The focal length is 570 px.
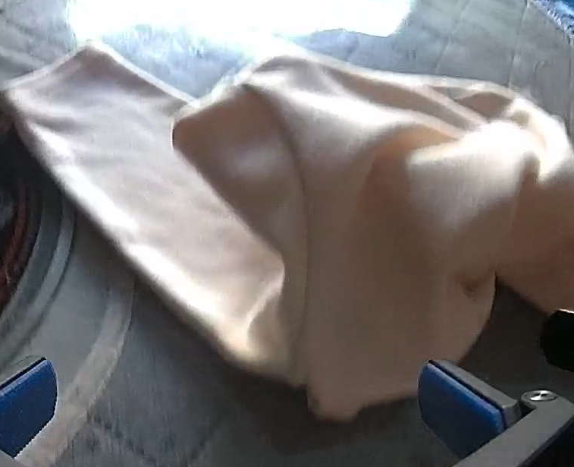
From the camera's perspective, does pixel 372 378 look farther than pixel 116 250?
No

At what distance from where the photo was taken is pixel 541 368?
0.790ft

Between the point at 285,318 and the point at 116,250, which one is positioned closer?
the point at 285,318

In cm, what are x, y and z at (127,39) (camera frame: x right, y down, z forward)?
(-10.6, -13.0, 35.2)

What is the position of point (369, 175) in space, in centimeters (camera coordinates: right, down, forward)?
(2.7, -1.9, 18.5)

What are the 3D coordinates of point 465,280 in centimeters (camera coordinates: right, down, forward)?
(6.2, 1.6, 18.9)

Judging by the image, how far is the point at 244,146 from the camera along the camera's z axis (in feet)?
0.64

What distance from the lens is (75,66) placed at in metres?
0.31

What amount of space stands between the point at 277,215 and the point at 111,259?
9.2 cm

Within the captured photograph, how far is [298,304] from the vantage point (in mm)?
184

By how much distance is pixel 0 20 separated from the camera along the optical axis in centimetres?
34.6

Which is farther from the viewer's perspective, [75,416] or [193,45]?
[193,45]

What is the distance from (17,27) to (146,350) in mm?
266

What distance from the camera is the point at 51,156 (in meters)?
0.26

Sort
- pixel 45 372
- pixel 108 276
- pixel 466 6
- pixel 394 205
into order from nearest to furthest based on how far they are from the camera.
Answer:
pixel 45 372 < pixel 394 205 < pixel 108 276 < pixel 466 6

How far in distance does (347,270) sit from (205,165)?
0.206 ft

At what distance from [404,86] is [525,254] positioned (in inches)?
3.45

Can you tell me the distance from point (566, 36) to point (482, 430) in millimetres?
529

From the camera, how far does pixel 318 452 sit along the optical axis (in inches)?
7.81

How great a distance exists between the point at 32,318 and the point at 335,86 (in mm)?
153

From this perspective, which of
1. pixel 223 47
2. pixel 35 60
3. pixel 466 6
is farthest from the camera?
pixel 466 6

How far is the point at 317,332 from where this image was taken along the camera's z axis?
0.18 meters

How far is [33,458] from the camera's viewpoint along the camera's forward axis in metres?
0.17
